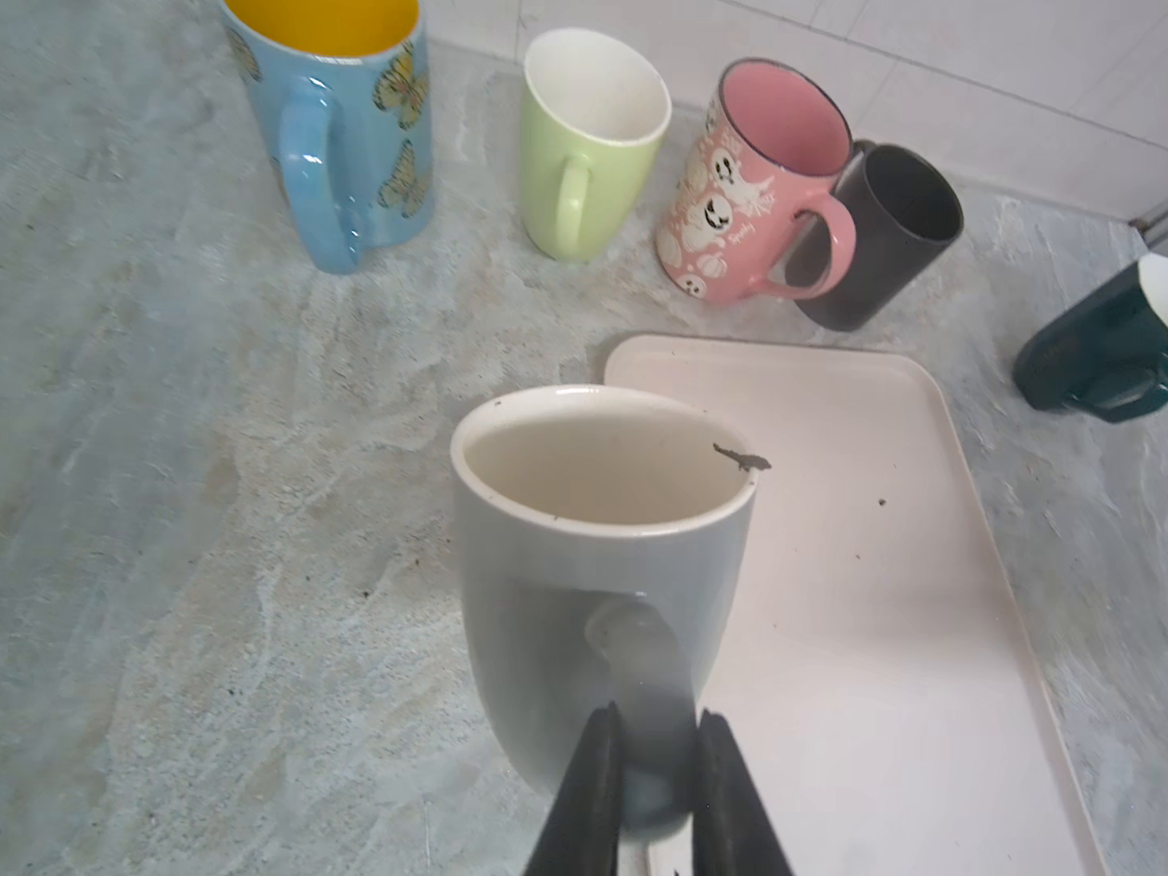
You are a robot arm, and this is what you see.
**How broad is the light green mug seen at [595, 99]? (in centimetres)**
About 7.6 cm, judging by the image.

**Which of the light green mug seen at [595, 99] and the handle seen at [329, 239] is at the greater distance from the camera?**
The light green mug, I'd say.

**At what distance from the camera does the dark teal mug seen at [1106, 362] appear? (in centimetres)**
Depth: 39.7 cm.

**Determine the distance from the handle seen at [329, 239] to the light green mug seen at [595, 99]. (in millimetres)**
Close to 173 mm.

